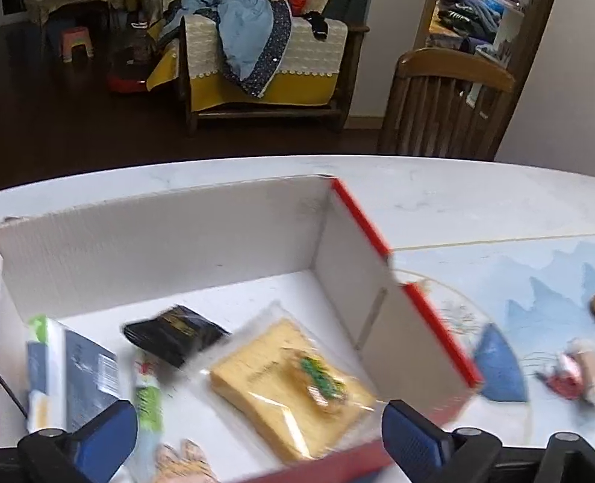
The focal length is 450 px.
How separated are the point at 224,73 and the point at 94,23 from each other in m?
1.99

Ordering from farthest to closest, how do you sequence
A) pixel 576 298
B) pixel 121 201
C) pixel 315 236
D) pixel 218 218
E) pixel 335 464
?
1. pixel 576 298
2. pixel 315 236
3. pixel 218 218
4. pixel 121 201
5. pixel 335 464

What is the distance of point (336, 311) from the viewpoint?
403 mm

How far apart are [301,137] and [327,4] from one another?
65.6cm

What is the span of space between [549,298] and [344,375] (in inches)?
12.20

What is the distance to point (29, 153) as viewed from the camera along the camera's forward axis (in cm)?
178.0

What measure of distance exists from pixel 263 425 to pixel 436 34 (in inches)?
139.98

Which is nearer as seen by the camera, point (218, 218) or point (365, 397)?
point (365, 397)

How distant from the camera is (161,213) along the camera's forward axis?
33.0cm

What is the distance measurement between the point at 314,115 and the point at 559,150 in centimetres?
124.2

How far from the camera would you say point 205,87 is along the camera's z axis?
5.999 feet

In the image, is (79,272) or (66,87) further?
(66,87)

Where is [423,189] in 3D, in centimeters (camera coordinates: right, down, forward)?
(17.0, -7.2, 59.4)

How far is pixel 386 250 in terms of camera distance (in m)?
0.32

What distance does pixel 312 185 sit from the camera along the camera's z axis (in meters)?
0.37

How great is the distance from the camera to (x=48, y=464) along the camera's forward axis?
0.231 feet

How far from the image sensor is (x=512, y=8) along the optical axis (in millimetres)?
2626

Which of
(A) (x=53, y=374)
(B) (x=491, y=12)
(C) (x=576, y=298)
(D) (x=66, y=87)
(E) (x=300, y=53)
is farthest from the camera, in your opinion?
(B) (x=491, y=12)

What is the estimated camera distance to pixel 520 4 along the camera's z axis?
259.1 cm

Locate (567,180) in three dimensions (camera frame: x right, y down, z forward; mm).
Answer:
(511, -131, 742)

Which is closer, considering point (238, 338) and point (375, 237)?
point (375, 237)

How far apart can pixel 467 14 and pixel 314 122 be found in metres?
2.07

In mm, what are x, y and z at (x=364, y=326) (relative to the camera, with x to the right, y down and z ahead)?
(55, 68, 357)
